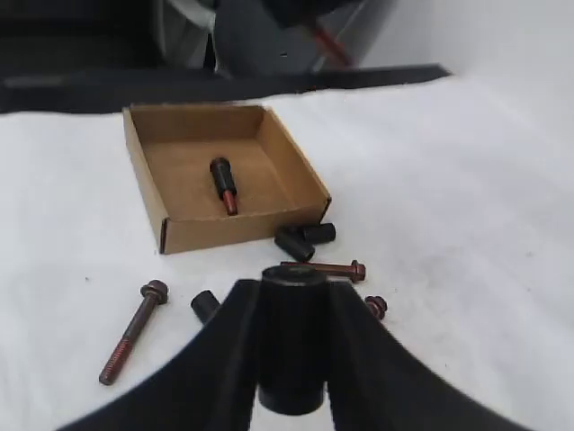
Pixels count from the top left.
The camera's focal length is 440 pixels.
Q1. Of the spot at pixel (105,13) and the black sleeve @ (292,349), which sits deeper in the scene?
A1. the spot at pixel (105,13)

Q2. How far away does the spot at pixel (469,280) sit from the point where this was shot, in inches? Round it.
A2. 17 inches

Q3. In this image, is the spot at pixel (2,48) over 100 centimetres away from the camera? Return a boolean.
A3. true

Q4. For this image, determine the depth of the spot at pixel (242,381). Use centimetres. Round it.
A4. 9 centimetres

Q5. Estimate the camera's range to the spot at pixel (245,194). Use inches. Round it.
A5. 17 inches

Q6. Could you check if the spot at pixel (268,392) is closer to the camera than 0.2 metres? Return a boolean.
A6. true

